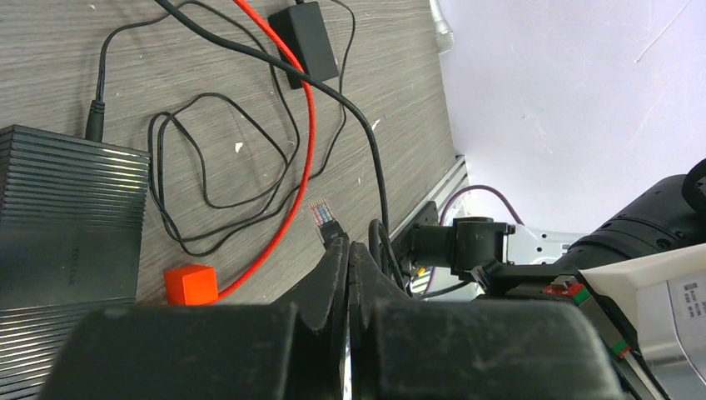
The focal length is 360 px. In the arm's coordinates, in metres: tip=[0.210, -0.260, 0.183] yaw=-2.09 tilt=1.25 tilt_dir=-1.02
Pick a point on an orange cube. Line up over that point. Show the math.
Orange cube: at (190, 281)
Going straight down, the gripper lands at: (147, 243)
Error right in the image ≈ 0.019 m
Error up in the image ≈ -0.025 m
Image right, in the arm's axes = (cos(yaw), sin(yaw)) = (cos(-2.09), sin(-2.09)) = (-0.496, -0.868)
Image up, in the arm's axes = (-sin(yaw), cos(yaw)) = (0.868, -0.496)
Move = error right × image right + error up × image up = 0.019 × (-0.496, -0.868) + (-0.025) × (0.868, -0.496) = (-0.031, -0.004) m
Target = tip + move = (0.210, -0.260) + (-0.031, -0.004) = (0.179, -0.264) m
Length of the move = √((-0.031)² + (-0.004)²) = 0.031 m
Lined up already (within 0.02 m)? 0.031 ≥ 0.02, so no
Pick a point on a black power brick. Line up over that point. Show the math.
Black power brick: at (297, 24)
Going straight down, the gripper lands at: (147, 243)
Error right in the image ≈ 0.102 m
Error up in the image ≈ 0.199 m
Image right, in the arm's axes = (cos(yaw), sin(yaw)) = (cos(-2.09), sin(-2.09)) = (-0.496, -0.868)
Image up, in the arm's axes = (-sin(yaw), cos(yaw)) = (0.868, -0.496)
Move = error right × image right + error up × image up = 0.102 × (-0.496, -0.868) + 0.199 × (0.868, -0.496) = (0.122, -0.187) m
Target = tip + move = (0.210, -0.260) + (0.122, -0.187) = (0.332, -0.447) m
Length of the move = √(0.122² + (-0.187)²) = 0.223 m
Lined up already (within 0.02 m)? 0.223 ≥ 0.02, so no
